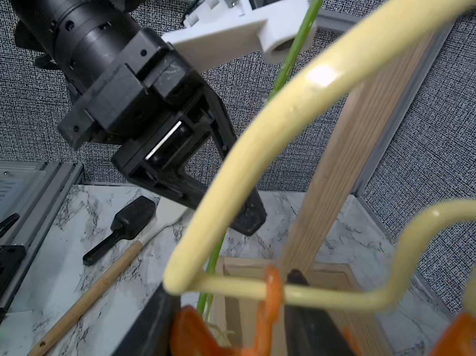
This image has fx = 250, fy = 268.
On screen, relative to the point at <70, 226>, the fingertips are lower.
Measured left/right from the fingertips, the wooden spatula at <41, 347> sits 23 centimeters to the left.
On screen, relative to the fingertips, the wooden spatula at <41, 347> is lower.
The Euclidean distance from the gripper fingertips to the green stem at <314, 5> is 13 centimeters.
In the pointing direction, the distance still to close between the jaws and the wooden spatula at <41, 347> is 11 centimeters.
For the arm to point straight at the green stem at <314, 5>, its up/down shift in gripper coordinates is 9 centimeters up.
